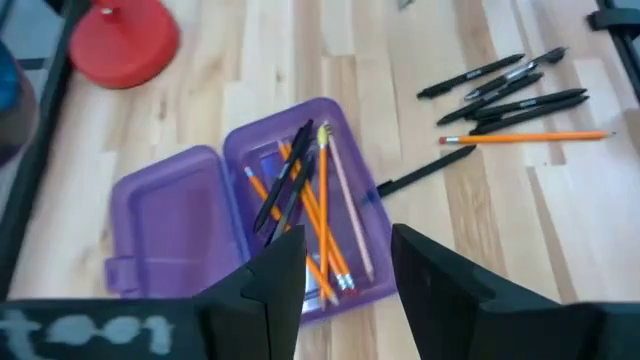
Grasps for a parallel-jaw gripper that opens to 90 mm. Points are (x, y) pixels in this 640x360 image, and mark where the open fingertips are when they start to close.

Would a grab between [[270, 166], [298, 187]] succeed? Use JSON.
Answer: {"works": true}

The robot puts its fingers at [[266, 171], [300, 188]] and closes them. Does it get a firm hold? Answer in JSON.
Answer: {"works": true}

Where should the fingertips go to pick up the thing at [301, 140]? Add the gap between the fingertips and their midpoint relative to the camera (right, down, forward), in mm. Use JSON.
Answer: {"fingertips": [[274, 166], [299, 177]], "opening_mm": 32, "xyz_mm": [-40, -13, 365]}

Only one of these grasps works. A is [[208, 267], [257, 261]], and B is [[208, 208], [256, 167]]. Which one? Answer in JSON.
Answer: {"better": "B", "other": "slips"}

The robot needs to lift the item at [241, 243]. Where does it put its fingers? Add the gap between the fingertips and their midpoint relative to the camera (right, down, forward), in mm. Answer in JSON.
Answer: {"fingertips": [[217, 194], [247, 188]], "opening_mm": 34, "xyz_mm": [-100, 9, 359]}

